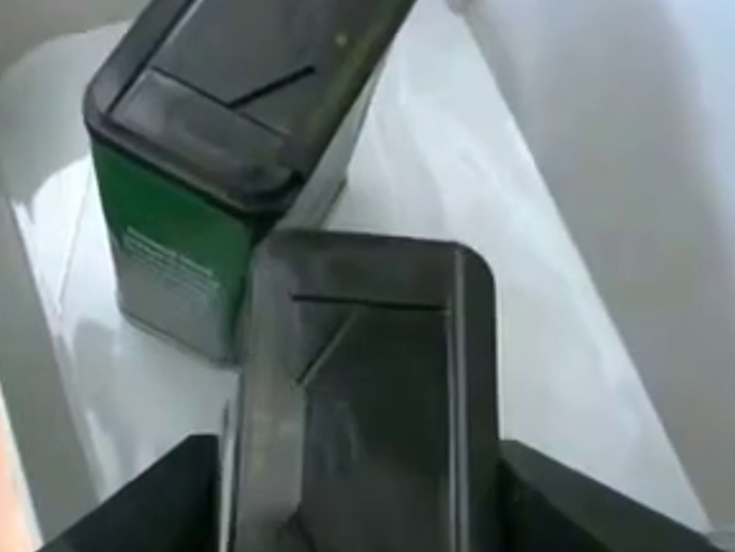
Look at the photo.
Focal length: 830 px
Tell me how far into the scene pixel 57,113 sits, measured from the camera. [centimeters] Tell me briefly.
It's roughly 19.1 centimeters from the lens.
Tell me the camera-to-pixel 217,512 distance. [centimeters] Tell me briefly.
Roughly 8.8 centimeters.
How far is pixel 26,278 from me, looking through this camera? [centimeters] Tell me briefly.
Looks like 16.6 centimeters.
